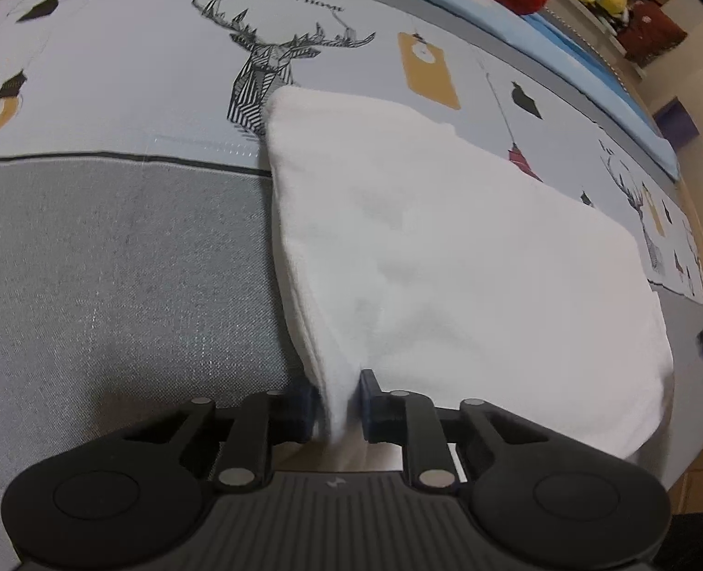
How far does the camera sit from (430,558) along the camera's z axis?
0.04m

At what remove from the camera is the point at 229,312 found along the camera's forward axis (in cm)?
16.3

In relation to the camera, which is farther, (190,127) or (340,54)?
(340,54)

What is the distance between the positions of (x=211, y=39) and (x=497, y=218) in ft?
0.87

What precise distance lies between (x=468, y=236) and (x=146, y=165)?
19.9 centimetres

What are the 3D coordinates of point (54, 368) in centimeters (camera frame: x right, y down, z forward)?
(-14.7, 4.0, 11.9)

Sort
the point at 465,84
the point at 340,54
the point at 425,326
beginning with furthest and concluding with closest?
the point at 465,84, the point at 340,54, the point at 425,326

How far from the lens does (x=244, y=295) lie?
16.9cm

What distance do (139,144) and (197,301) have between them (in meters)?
0.11

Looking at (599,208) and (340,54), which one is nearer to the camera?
(340,54)

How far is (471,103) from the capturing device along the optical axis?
30.6cm

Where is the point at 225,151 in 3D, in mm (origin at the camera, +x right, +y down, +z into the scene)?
(-76, -82, 187)

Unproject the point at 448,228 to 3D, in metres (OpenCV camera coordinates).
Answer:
(0.058, -0.034, 0.199)

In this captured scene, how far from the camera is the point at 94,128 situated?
0.515 feet

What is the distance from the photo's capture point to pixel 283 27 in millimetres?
244

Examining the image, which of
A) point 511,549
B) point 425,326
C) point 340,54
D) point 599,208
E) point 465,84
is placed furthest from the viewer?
point 599,208

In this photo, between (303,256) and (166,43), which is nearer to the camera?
(303,256)

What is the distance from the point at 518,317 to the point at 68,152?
0.30 metres

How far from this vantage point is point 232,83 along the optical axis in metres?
0.20

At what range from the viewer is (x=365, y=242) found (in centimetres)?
17.6

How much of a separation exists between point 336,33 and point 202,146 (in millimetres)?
195

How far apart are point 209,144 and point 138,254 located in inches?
3.17

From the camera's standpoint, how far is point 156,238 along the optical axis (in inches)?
6.23
